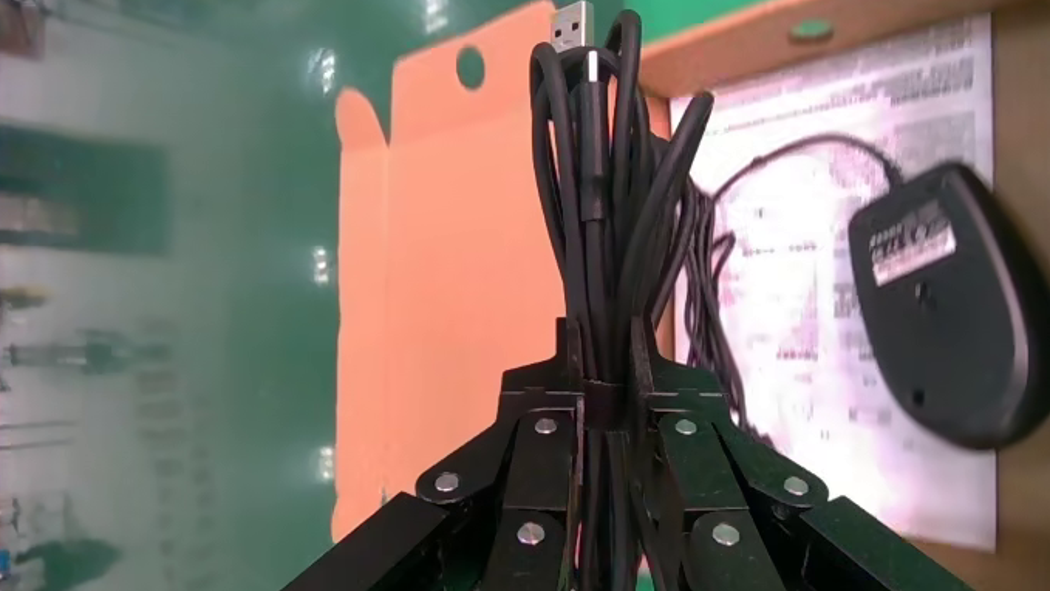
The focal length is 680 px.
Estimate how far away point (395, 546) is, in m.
0.097
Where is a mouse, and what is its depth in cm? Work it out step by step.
Position in the image: (951, 305)
Opposite edges: (896, 182), (1016, 440)
Size in pixels = sqrt((1016 - 896)^2 + (440 - 182)^2) = 285 px
True size: about 10.5 cm
Distance = focal length * true size / size in pixels = 680 * 10.5 / 285 = 25.1 cm
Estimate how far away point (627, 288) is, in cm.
15.4
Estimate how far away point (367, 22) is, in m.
0.534
